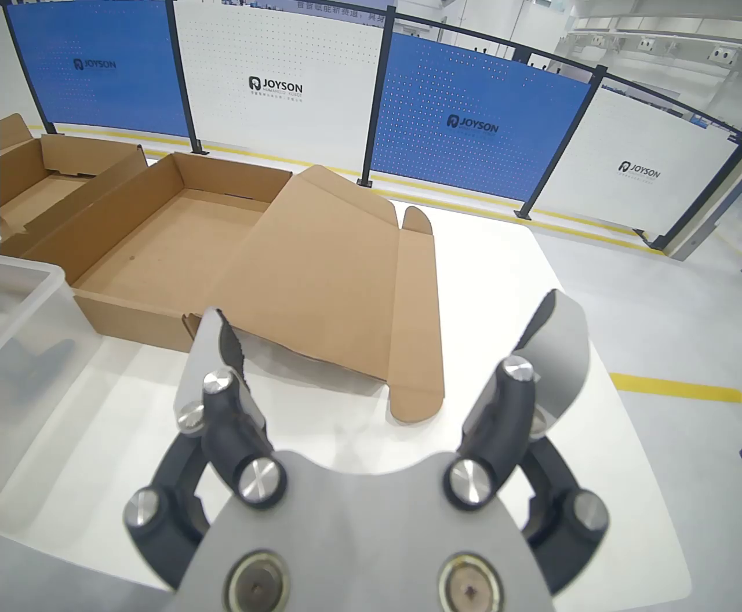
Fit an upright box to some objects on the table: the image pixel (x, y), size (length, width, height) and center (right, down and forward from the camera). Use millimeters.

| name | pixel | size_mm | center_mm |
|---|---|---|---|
| open brown cardboard box | [315, 263] | [511, 362, 66] | [-148, -88, 376] |

